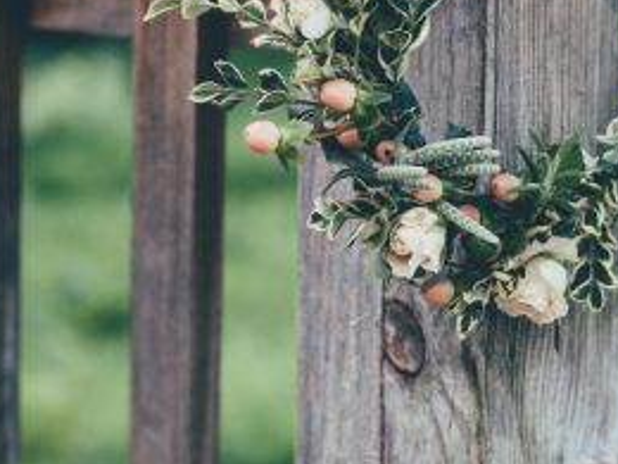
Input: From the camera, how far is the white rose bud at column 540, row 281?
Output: 54.7 cm.
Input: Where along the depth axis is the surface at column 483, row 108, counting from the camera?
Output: 57.4 cm.
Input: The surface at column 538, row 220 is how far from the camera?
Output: 55.2 cm.
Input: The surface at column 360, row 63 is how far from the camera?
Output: 53.6 cm.
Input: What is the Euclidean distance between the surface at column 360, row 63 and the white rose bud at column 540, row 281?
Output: 9.3 cm.
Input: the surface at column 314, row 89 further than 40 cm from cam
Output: Yes.
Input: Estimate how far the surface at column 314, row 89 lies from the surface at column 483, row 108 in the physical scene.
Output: 7.1 cm.
